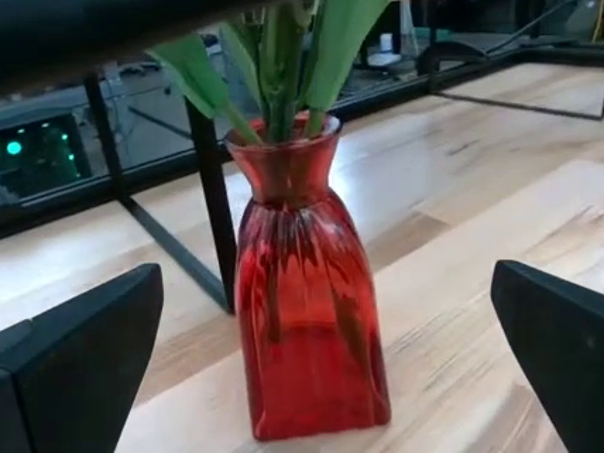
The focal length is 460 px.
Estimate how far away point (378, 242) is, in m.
0.28
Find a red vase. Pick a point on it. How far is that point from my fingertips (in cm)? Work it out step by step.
Where the fingertips would meet: at (331, 283), depth ≈ 11.0 cm
Red vase: at (306, 309), depth ≈ 15.0 cm
Forward = object depth - fingertip depth = 15.0 - 11.0 = 4.0 cm
Right of the fingertips ≈ -0.4 cm
Down from the fingertips ≈ 1.6 cm
Total distance = √(forward² + right² + down²) = √(4.0² + (-0.4)² + 1.6²) = 4.3 cm
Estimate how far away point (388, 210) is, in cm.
31.8
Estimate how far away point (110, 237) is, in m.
0.33
